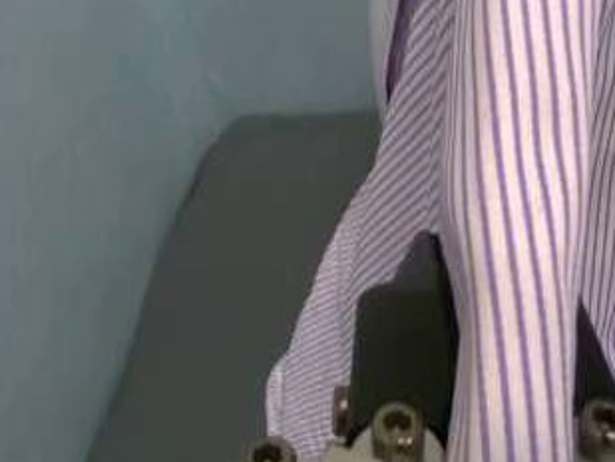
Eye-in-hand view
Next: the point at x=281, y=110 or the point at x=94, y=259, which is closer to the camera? point at x=94, y=259
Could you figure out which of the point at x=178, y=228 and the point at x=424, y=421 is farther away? point at x=178, y=228
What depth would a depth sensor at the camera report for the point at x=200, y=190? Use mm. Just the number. 764
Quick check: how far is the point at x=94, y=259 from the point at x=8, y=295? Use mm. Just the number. 102
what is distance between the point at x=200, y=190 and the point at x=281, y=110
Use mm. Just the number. 125
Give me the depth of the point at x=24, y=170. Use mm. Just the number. 552
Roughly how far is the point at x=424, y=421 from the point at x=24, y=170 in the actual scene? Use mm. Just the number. 518
